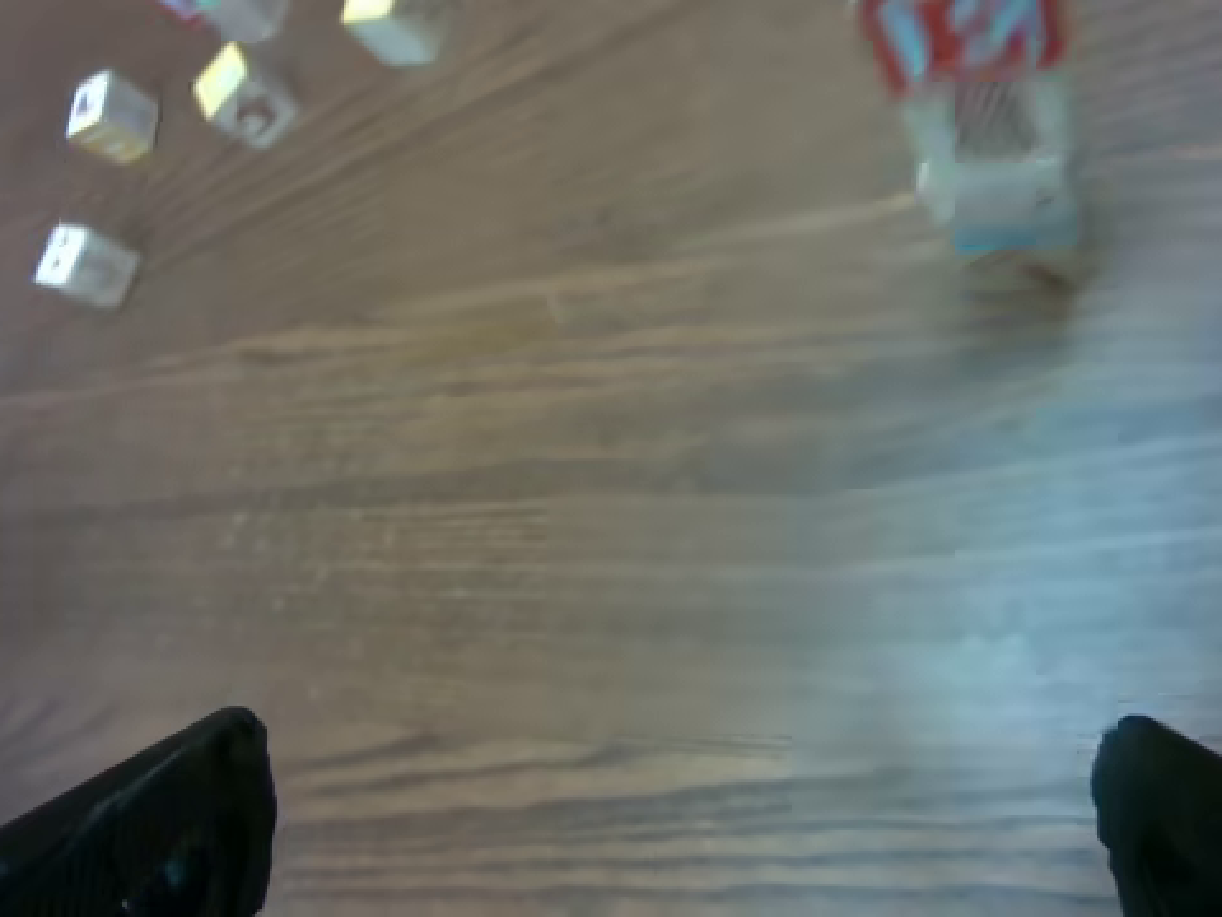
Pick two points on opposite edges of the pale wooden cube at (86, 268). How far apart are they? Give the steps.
Physical span: about 3.5 cm
Opposite edges: (74, 299), (101, 236)
Span in the image = sqrt((101 - 74)^2 + (299 - 236)^2) = 69 px
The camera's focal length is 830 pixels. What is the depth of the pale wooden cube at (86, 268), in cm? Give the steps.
Depth = focal length * physical span / span in the image = 830 * 3.5 / 69 = 42.1 cm
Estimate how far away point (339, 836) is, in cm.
28.1
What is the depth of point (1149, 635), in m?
0.192
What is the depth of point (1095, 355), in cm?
21.3
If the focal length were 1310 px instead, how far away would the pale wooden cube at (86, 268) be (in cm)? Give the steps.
Depth = focal length * physical span / span in the image = 1310 * 3.5 / 69 = 66.4 cm
